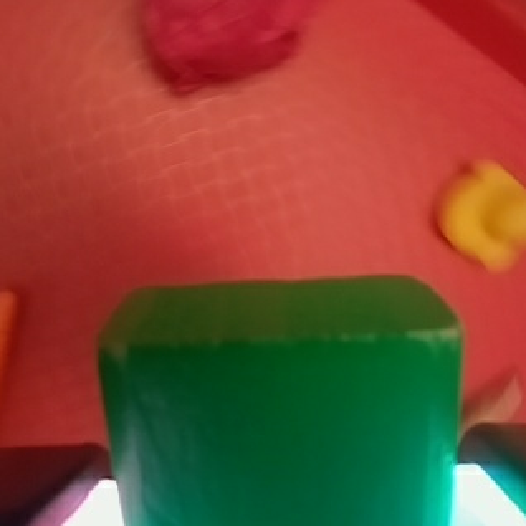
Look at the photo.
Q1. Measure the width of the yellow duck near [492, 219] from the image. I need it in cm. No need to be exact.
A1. Roughly 3 centimeters.

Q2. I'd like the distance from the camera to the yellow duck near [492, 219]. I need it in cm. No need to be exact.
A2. It's roughly 19 centimeters from the lens.

